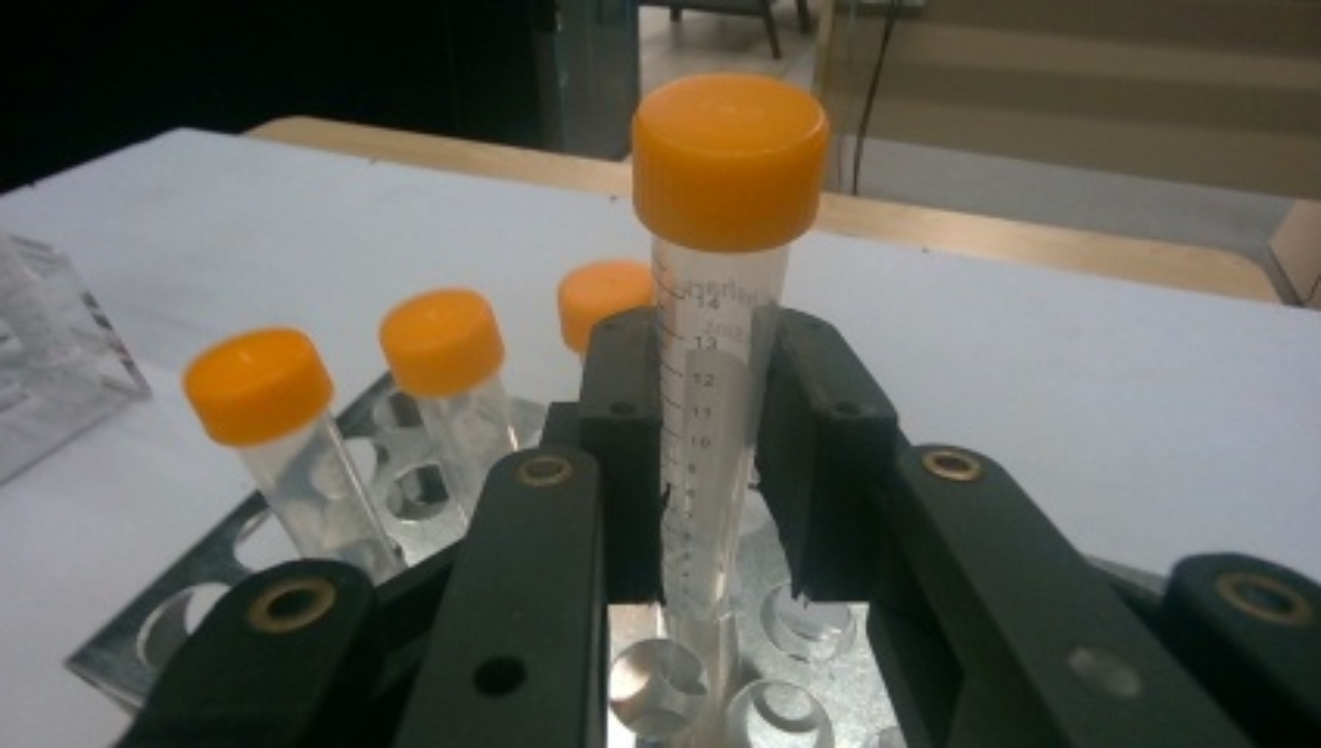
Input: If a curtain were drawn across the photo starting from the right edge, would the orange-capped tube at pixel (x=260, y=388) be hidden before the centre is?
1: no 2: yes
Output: 1: no
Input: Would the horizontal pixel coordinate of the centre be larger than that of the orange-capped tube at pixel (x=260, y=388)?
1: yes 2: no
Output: 1: yes
